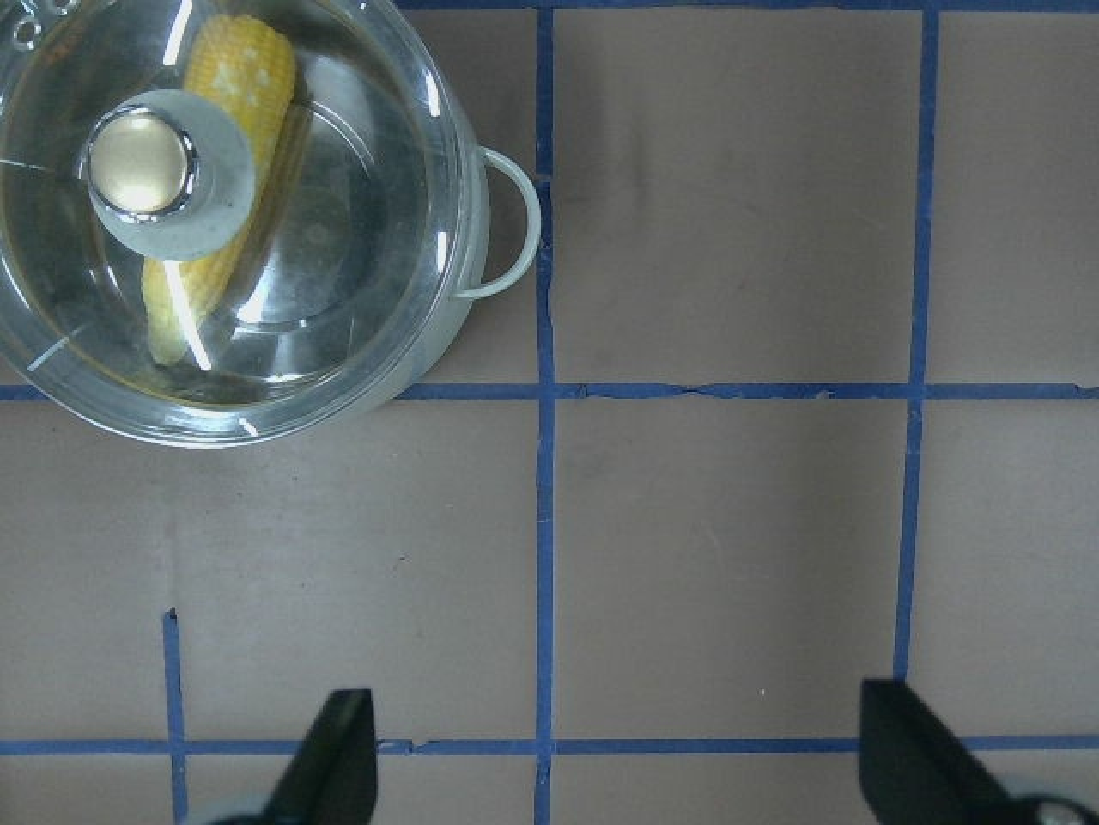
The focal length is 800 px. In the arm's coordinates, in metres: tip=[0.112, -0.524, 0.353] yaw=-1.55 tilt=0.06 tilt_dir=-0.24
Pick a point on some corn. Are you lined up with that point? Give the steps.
Corn: pixel (242, 67)
Going straight down, the gripper lands at: (568, 483)
Error right in the picture: about -0.156 m
Error up in the picture: about 0.222 m
Picture right, in the arm's axes = (cos(yaw), sin(yaw)) = (cos(-1.55), sin(-1.55)) = (0.021, -1.000)
Picture up, in the arm's axes = (-sin(yaw), cos(yaw)) = (1.000, 0.021)
Move = error right * picture right + error up * picture up = -0.156 * (0.021, -1.000) + 0.222 * (1.000, 0.021) = (0.219, 0.161) m
New position = tip + move = (0.112, -0.524) + (0.219, 0.161) = (0.331, -0.363) m
Length of the move = sqrt(0.219^2 + 0.161^2) = 0.272 m
Lined up (within 0.02 m)? 0.272 >= 0.02, so no
